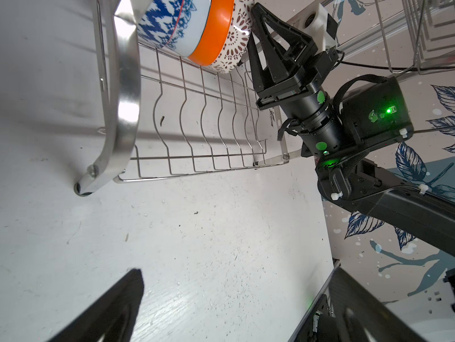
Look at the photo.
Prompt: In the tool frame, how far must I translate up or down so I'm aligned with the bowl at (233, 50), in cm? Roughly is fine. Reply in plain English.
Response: Shift 10cm up.

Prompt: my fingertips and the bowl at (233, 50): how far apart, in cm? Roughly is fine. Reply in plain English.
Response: 23cm from the fingertips.

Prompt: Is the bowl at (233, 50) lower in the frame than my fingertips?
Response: No.

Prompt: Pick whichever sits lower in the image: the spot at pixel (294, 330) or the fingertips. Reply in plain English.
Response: In the image, the spot at pixel (294, 330) appears lower than the fingertips.

